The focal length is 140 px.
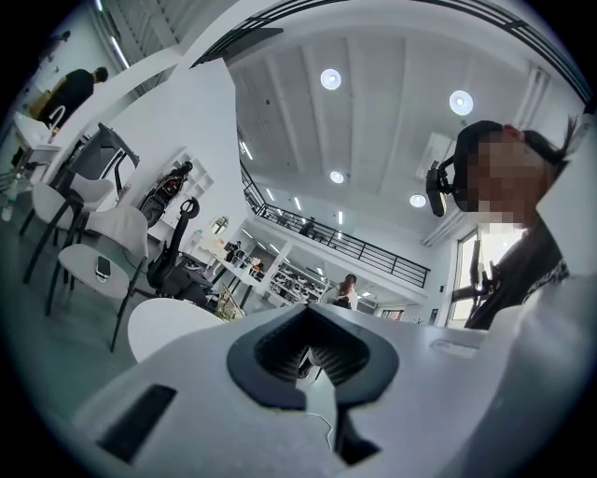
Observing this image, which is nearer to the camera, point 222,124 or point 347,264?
point 222,124

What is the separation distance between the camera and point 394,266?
12.872ft

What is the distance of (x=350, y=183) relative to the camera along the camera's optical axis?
17.380 feet

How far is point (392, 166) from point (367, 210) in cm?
169.7

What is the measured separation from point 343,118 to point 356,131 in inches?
22.38

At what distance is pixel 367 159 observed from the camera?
13.648 feet

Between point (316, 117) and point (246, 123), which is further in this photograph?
point (246, 123)

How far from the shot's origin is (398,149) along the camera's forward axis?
3286 mm

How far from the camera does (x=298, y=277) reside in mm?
4545

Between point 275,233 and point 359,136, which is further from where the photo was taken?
point 275,233

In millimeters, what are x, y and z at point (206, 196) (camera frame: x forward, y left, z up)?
(2601, 2023, 804)

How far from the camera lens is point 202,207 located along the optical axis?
2.623 metres

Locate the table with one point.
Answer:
(168, 326)

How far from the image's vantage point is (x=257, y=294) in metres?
4.218

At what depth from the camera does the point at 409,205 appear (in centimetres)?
440.5

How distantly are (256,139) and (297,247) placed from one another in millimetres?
5087

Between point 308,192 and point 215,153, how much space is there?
3856 millimetres

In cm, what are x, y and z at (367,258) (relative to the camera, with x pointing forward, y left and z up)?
(428.2, -210.5, -77.2)
